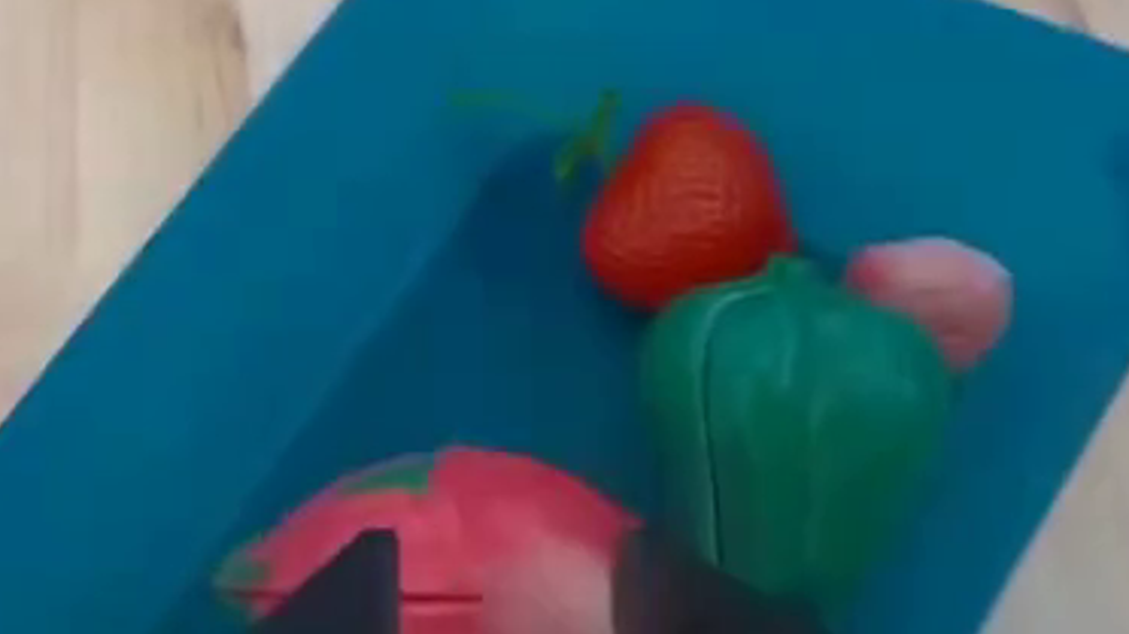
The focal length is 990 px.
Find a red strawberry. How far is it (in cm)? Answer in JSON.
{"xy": [687, 222], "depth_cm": 17.4}
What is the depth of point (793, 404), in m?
0.151
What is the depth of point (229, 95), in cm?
24.4
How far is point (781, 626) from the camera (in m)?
0.079
